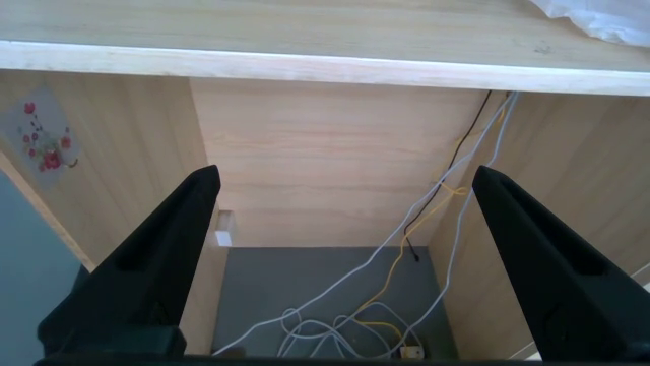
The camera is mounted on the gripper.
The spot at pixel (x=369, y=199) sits 103 centimeters from the camera.
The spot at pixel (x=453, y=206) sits 102 centimeters from the camera.
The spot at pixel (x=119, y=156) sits 45 centimeters from the camera.
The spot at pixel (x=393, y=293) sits 109 centimeters from the camera.
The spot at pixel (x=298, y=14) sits 25 centimeters from the camera.
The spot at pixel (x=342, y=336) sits 101 centimeters from the camera.
